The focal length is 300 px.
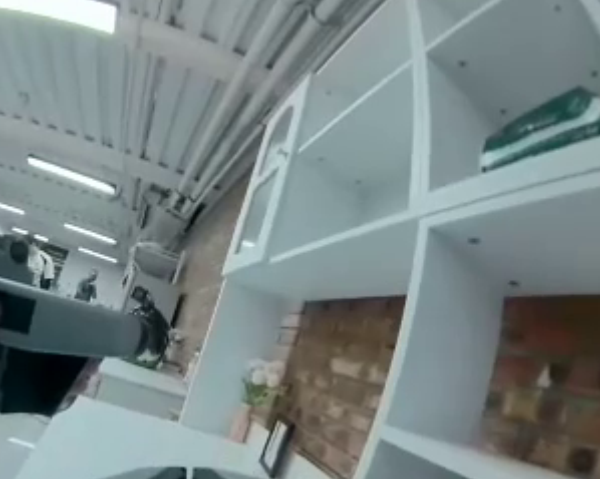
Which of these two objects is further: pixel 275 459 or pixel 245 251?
pixel 245 251

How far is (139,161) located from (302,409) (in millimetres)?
3523

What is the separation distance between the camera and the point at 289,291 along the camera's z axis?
3.160 feet

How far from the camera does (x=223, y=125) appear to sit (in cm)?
225.6

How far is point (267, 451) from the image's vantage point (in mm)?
702

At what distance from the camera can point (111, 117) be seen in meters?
2.732

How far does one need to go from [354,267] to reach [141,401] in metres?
1.199

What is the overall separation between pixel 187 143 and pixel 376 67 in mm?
2576

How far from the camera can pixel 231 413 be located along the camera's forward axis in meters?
0.881

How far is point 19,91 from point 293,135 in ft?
11.196

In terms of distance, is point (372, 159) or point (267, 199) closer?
point (372, 159)

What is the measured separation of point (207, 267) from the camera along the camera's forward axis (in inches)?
100.74

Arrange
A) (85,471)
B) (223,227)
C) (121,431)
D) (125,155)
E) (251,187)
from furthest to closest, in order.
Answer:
1. (125,155)
2. (223,227)
3. (251,187)
4. (121,431)
5. (85,471)

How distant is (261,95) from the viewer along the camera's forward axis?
188.4 cm

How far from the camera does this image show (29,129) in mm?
2726

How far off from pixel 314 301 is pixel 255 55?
4.507 ft

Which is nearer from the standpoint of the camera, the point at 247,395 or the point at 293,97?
the point at 247,395

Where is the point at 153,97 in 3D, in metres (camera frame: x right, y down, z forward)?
(-1.199, -1.339, 2.478)

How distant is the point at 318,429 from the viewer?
75.5 centimetres

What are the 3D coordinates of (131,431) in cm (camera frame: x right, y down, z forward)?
(-39.6, 47.7, 56.8)

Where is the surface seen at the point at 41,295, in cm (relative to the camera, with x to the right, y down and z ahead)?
(-12.9, 2.3, 11.4)

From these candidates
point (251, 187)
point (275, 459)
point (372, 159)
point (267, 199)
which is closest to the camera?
point (275, 459)

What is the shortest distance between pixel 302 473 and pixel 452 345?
50.2 cm
